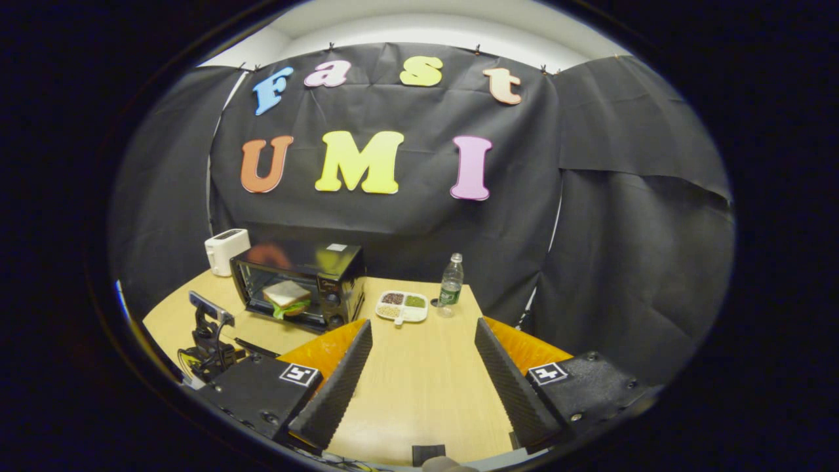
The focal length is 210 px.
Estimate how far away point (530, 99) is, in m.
0.623
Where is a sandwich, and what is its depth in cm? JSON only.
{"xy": [290, 297], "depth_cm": 45.2}
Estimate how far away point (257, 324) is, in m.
0.411
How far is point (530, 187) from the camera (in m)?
0.731
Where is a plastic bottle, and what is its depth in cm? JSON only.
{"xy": [453, 274], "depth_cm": 56.3}
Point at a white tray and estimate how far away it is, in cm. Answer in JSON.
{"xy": [406, 313], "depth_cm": 58.2}
